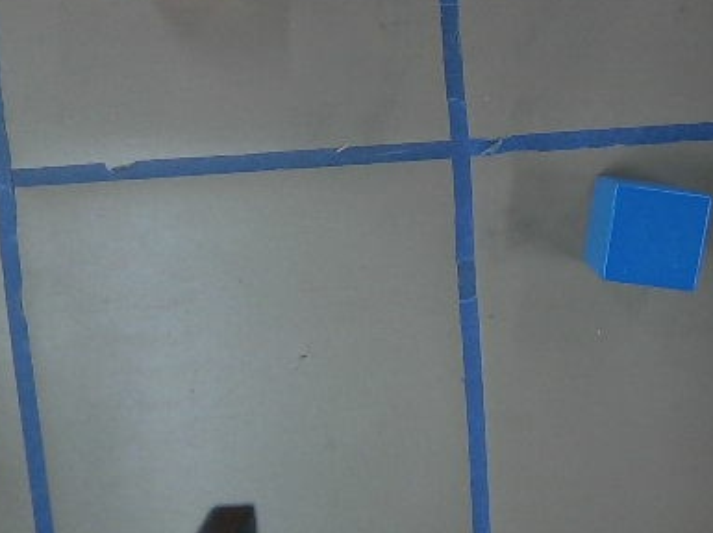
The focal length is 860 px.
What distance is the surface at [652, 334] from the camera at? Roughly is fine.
Approximately 47 centimeters.
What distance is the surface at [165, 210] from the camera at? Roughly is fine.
Approximately 48 centimeters.
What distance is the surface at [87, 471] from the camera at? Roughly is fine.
Approximately 51 centimeters.
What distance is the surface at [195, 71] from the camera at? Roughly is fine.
Approximately 46 centimeters.
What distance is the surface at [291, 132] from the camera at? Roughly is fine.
Approximately 46 centimeters.
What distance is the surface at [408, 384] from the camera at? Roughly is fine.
Approximately 48 centimeters.
